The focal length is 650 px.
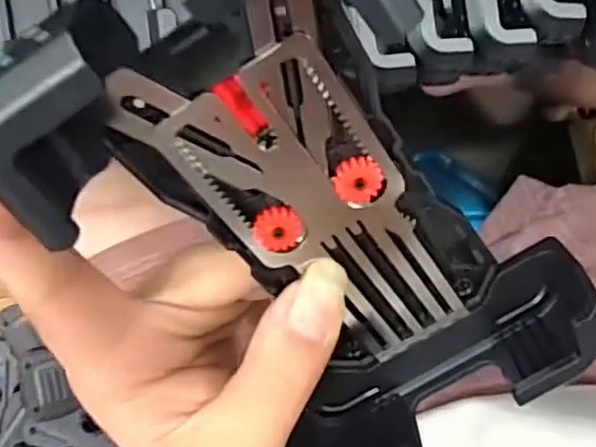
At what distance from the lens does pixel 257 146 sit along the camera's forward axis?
15.4cm

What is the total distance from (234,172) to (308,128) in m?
0.02

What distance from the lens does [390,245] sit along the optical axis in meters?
0.17

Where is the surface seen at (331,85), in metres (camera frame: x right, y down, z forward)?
(0.008, -0.031, 0.148)

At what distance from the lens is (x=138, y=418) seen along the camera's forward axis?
0.603 feet

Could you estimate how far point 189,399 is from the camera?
0.19 m

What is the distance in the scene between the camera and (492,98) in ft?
3.40

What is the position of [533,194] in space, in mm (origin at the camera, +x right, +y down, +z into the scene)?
(220, -27, 588)

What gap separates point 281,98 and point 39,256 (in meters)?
0.07

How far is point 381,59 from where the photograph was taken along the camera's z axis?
24.2 centimetres

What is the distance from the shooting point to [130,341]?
17.7cm

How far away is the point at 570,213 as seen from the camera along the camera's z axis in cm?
52.3

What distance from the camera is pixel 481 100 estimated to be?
103.8 cm

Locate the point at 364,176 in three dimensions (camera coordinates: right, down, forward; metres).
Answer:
(0.017, -0.012, 0.159)
